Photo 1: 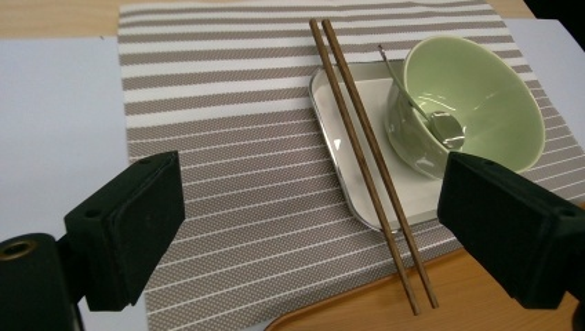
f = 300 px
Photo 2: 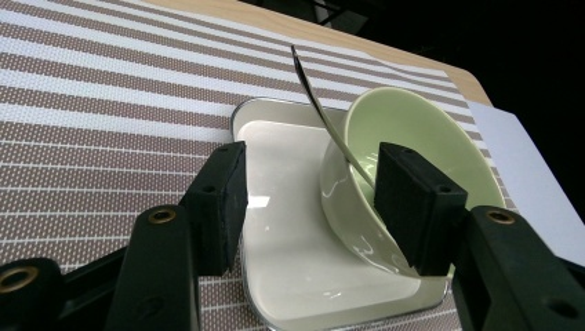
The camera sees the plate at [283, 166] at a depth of 21cm.
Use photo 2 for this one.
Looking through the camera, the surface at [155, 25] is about 23cm away.
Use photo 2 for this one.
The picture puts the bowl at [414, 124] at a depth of 22cm.
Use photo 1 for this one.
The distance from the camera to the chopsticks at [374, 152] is 23cm.
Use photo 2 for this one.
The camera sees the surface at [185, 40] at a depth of 23cm.
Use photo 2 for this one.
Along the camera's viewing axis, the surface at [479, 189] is 20cm out.
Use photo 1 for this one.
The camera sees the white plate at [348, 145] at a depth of 26cm.
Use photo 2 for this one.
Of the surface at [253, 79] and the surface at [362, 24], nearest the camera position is the surface at [253, 79].
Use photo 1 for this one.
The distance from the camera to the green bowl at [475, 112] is 27cm.
